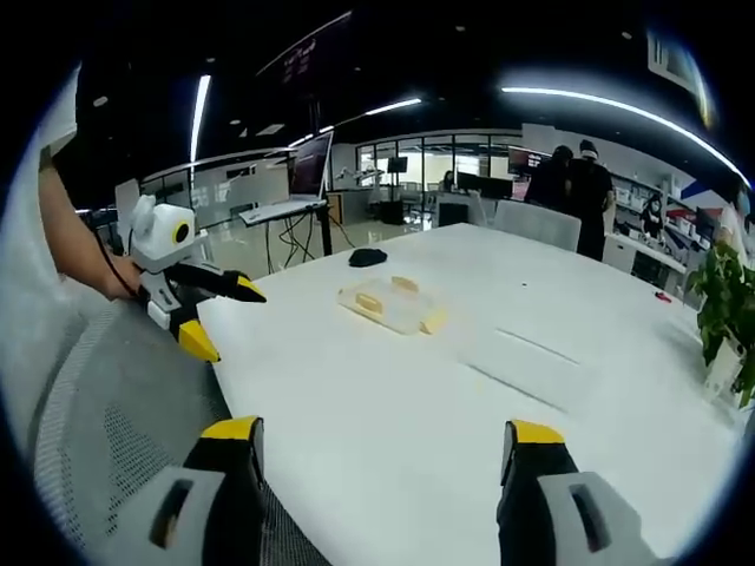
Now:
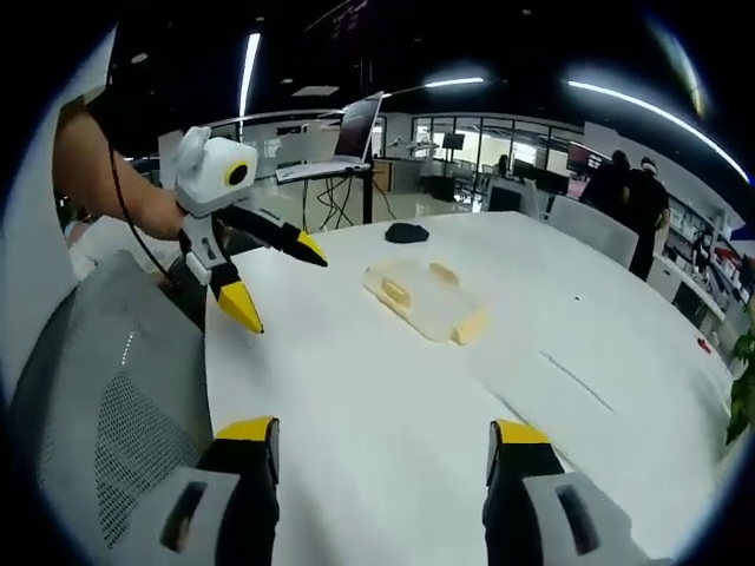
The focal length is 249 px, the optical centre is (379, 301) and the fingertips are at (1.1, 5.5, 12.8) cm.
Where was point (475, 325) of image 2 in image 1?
[438, 317]
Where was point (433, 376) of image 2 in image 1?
[411, 359]
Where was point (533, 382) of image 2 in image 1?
[496, 351]
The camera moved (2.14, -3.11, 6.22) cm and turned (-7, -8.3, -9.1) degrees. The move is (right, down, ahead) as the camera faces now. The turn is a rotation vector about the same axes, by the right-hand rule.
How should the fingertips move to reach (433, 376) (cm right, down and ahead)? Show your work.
In image 1: (411, 359)
Lens distortion: small
With the camera's turn undone = (411, 359) rotated by (7, 8.3, 9.1) degrees = (440, 336)
Shift in y = 336 - 376 = -40 px
Pixels from centre = 336 - 301 = 35 px
Depth = (focal length * move down - pixels from centre * move ahead) / shift = (249 * (-3.11) - 35 * 6.22) / (-40) = (-774.39 - 217.7) / (-40) = -992.09 / (-40) = 24.8 cm
Right of the camera ~ 5.7 cm
Down from the camera ~ 7.9 cm
From the fingertips = (right, down, depth) - fingertips = (5.7, 7.9, 24.8) - (1.1, 5.5, 12.8) = (4.6, 2.4, 12.0) cm
Is that point where the fingertips would close? no
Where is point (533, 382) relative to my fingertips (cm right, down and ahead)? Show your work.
In image 1: (496, 351)
Lens distortion: too large to triangulate
Depth ~ 23.0 cm
Right of the camera ~ 17.4 cm
Down from the camera ~ 9.2 cm
From the fingertips = (right, down, depth) - fingertips = (17.4, 9.2, 23.0) - (1.1, 5.5, 12.8) = (16.3, 3.7, 10.2) cm
Is that point where the fingertips would close? no
